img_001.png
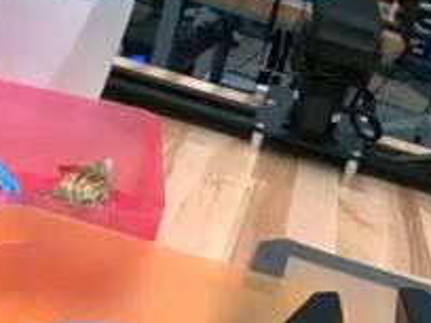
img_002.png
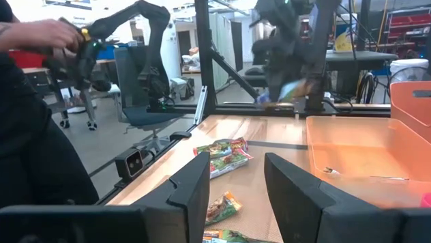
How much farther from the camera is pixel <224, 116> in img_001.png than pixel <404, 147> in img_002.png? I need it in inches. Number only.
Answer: 14.4
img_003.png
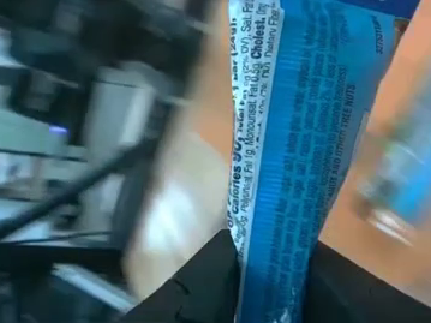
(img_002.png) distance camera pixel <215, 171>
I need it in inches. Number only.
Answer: 16.8
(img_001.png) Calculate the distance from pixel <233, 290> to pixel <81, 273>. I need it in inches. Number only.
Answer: 3.2
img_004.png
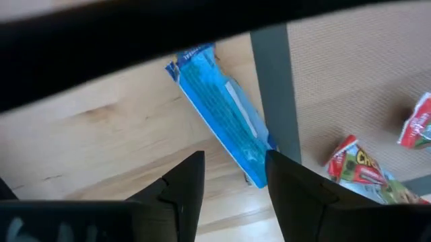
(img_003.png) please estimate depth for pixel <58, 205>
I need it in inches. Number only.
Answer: 22.6
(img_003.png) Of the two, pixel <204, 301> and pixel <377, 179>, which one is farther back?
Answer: pixel <377, 179>
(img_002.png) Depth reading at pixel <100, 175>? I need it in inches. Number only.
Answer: 79.9
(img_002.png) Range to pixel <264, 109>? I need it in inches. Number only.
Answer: 29.9
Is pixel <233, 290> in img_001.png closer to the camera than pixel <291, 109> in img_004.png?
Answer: no
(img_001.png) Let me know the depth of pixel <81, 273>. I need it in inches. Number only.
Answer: 14.7
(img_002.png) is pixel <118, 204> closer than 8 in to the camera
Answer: no
